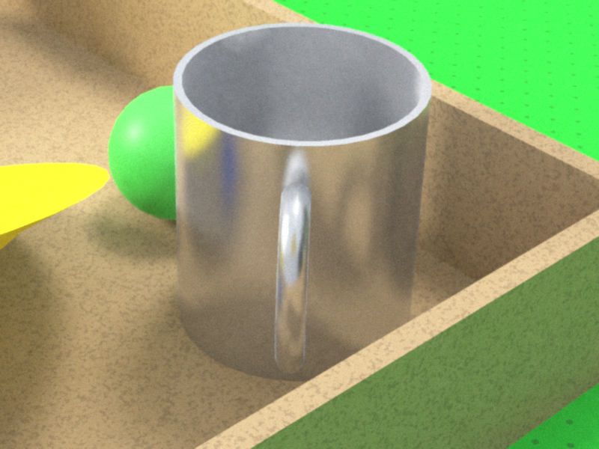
How far is the mug seen at (294,189) from where the picture was taken? Roughly is fine. -> 45 cm
Is point (280,78) nearer the camera than point (417,34) is? (Y/N) -> Y
Need depth of point (332,6) from the camera. Roughly is fine. -> 78 cm
Distance from camera: which is greater, point (422,316) or point (301,43)? -> Point (301,43)
I want to know how far point (445,408) is from the camera. Roughly is fine. -> 44 cm
Say the depth of point (381,274). Roughly is fine. -> 49 cm
